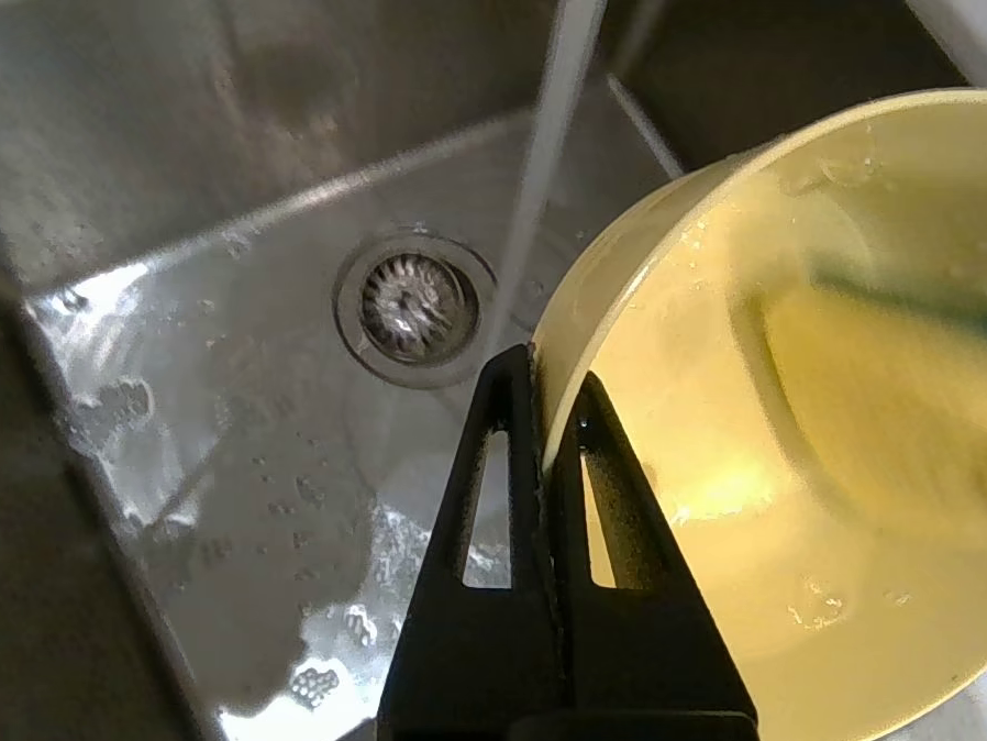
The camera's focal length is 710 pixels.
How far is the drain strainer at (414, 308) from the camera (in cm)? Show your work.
True size ≈ 10.1 cm
Opposite edges: (336, 289), (480, 324)
Size in pixels = √((480 - 336)² + (324 - 289)²) = 148 px
Depth = focal length × true size / size in pixels = 710 × 10.1 / 148 = 48.5 cm
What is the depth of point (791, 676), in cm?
15.9
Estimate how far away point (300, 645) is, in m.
0.415
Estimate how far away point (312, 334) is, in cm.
47.0
